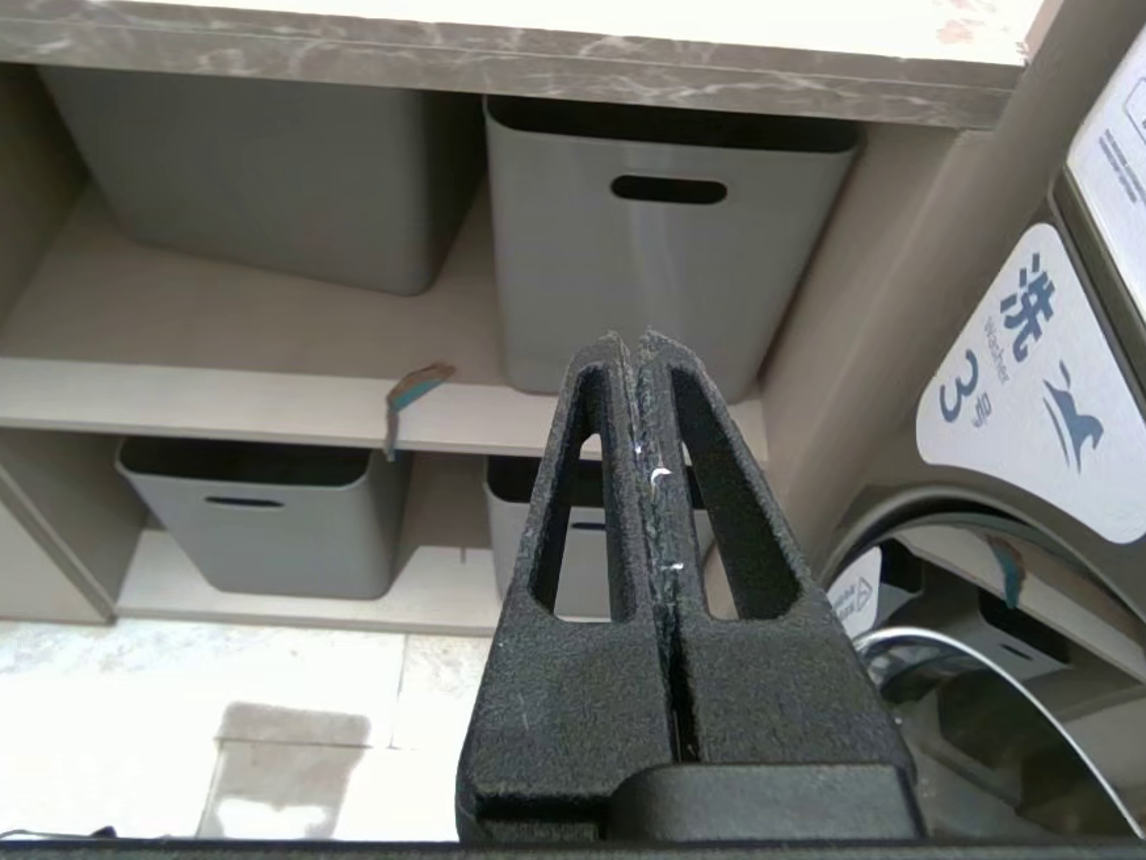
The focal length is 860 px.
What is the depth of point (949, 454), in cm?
43.3
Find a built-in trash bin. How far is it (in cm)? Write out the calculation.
Pixel: (660, 201)
Endpoints: (495, 243), (805, 261)
Apparent span = sqrt((805 - 495)**2 + (261 - 243)**2) = 311 px
True span ~ 23.1 cm
Distance from the camera = focal length * true span / apparent span = 860 * 23.1 / 311 = 63.9 cm
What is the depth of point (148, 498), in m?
0.882
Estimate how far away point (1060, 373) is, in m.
0.343
